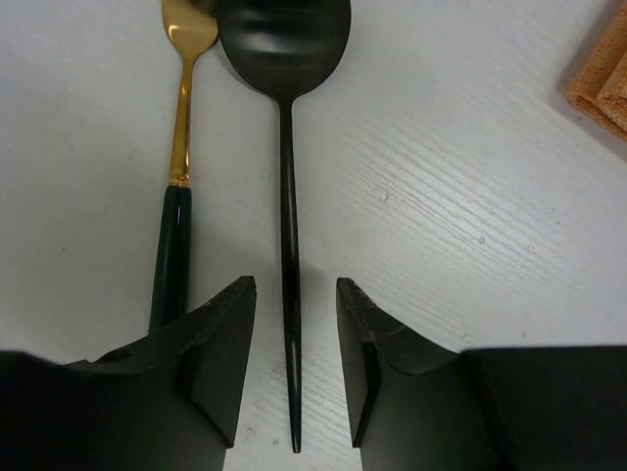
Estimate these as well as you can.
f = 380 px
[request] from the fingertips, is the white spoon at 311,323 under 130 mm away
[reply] This photo doesn't show any white spoon.
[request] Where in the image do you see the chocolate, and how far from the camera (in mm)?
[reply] There isn't a chocolate in this view.
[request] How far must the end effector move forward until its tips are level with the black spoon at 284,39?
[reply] 67 mm.
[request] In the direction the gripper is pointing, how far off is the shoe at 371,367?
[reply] I can't answer that: there isn't a shoe in the photo.
